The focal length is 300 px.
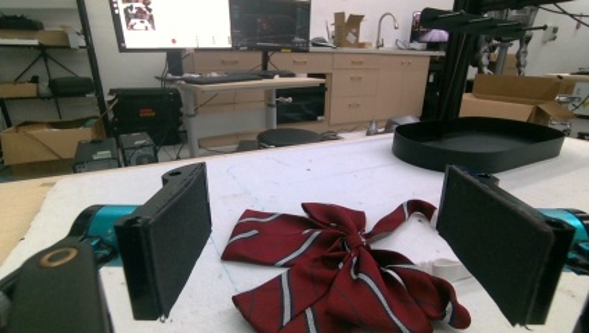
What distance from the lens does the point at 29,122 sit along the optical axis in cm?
218.8

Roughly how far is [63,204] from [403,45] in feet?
12.516

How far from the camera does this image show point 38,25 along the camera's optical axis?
2229mm

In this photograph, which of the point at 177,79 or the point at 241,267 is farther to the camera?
the point at 177,79

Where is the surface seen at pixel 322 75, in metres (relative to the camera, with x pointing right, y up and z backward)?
(0.272, 0.876, -2.903)

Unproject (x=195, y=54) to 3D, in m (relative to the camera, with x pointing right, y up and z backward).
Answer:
(-0.775, 0.871, -2.341)

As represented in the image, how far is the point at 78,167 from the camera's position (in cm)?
128.4

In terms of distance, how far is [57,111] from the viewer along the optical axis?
2.466 meters

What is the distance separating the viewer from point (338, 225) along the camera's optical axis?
0.760 feet

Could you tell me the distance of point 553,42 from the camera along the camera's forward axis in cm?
405.0

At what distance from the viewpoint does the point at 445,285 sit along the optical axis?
167 millimetres

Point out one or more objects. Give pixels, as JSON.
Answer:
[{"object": "bow tie", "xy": [336, 271]}]

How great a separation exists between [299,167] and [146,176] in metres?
0.185

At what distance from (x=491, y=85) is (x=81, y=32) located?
3164 mm

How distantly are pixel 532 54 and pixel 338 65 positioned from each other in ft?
9.905

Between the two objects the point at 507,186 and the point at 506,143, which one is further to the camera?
the point at 506,143

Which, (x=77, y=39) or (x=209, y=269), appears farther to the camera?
(x=77, y=39)

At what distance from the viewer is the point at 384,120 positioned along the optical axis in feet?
11.140
